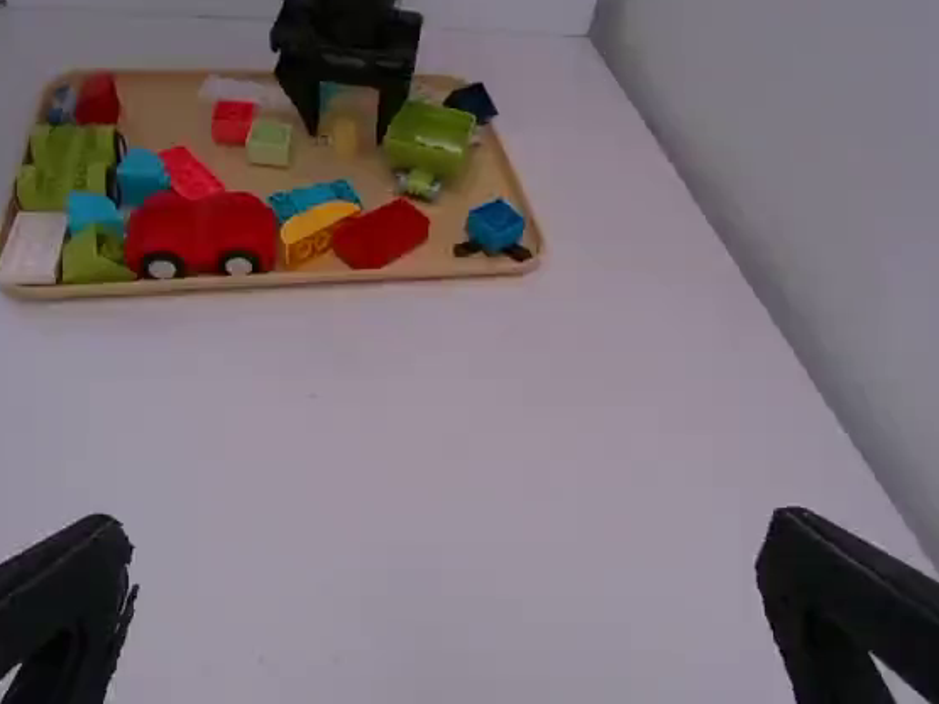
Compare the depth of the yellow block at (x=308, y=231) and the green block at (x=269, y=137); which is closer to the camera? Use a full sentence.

Of the two, the yellow block at (x=308, y=231) and the green block at (x=269, y=137), the one nearest the camera is the yellow block.

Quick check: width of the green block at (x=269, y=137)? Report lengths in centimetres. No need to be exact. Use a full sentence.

The green block at (x=269, y=137) has a width of 3 cm.

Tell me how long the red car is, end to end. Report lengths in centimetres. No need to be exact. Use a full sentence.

The physical length of the red car comes to roughly 9 cm.

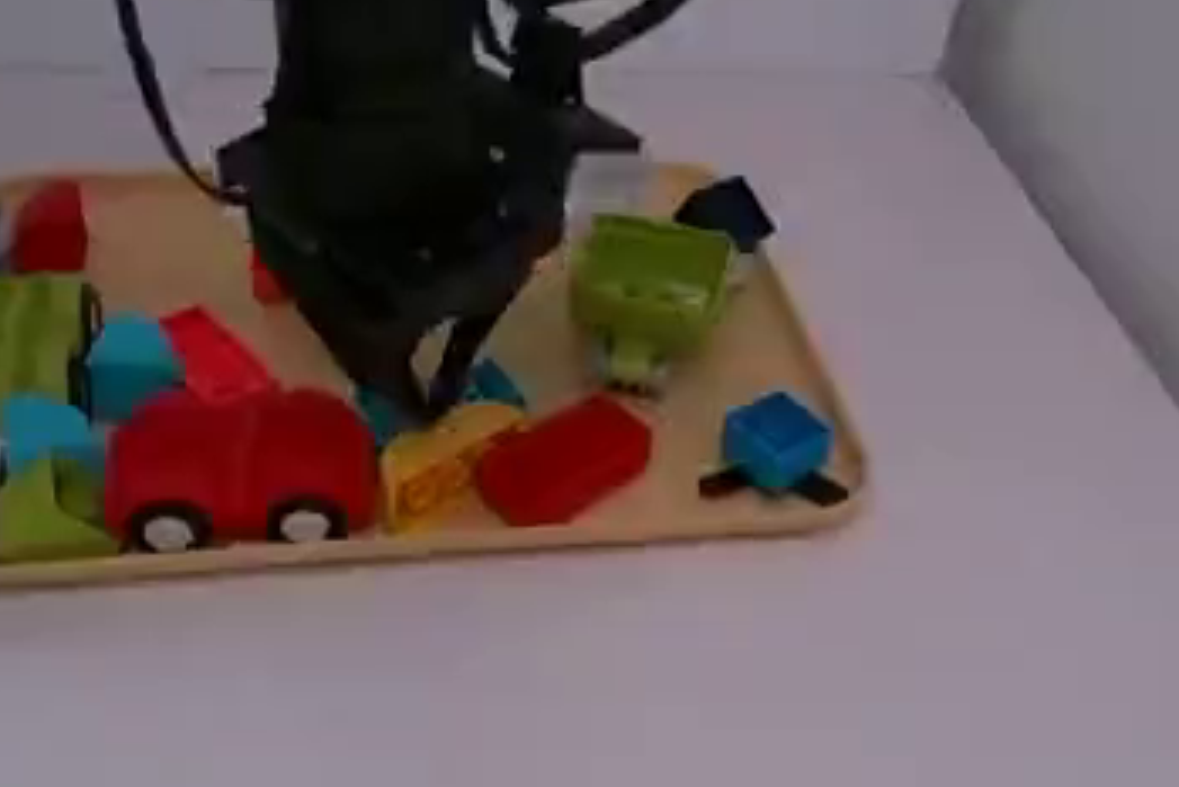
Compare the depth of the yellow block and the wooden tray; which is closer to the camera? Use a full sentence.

Of the two, the yellow block and the wooden tray, the one nearest the camera is the yellow block.

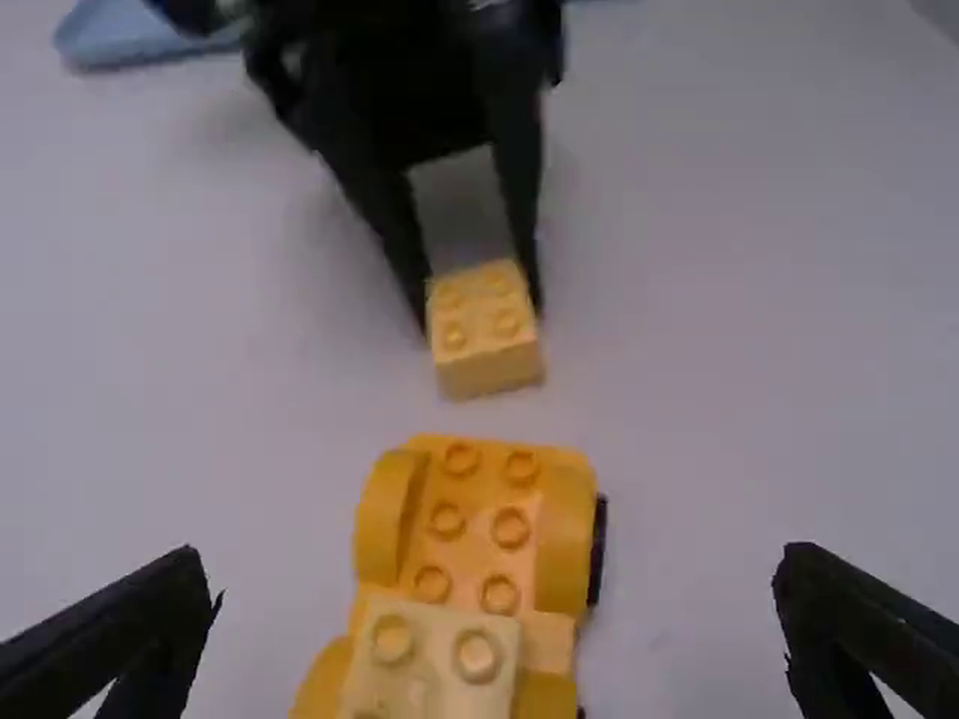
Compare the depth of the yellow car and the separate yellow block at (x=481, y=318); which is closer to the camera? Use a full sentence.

Of the two, the yellow car and the separate yellow block at (x=481, y=318), the one nearest the camera is the yellow car.

